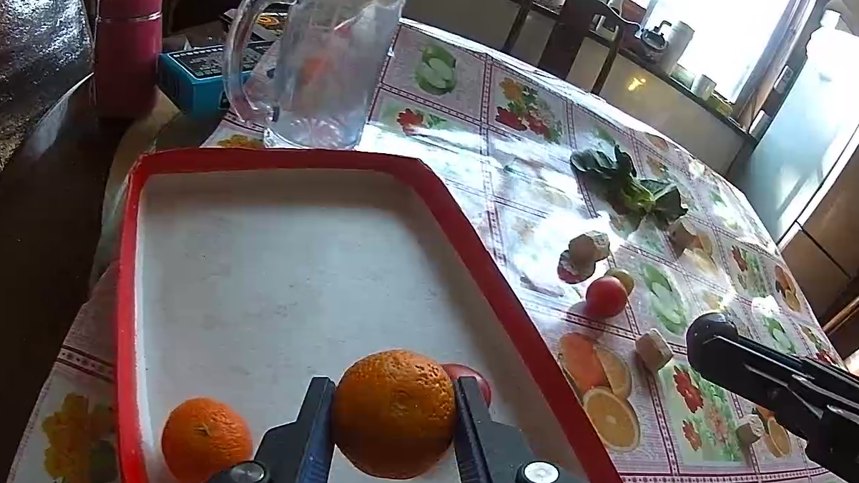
For which would a laser rangefinder at the camera measure a longer light flight time: the orange located at x=392, y=412 or the red tomato located at x=606, y=295?
A) the red tomato B) the orange
=> A
Suppose a laser rangefinder on the camera measures both. Which reflection returns later, the orange located at x=392, y=412 or the red tomato located at x=606, y=295?
A) the orange B) the red tomato
=> B
Suppose a robot labels objects in order along a horizontal pass, and the orange located at x=392, y=412 gets an earlier label than the red tomato located at x=606, y=295. Did it start at the left or right?
A) right B) left
=> B
If a person looks straight into the lens, is the orange located at x=392, y=412 on their right side relative to the red tomato located at x=606, y=295?
A) no B) yes
=> B
In a Cartesian frame with y pointing up over the image, would subtracting the y of the orange located at x=392, y=412 from the y of the red tomato located at x=606, y=295 give a positive or negative number?
A) positive B) negative
=> A
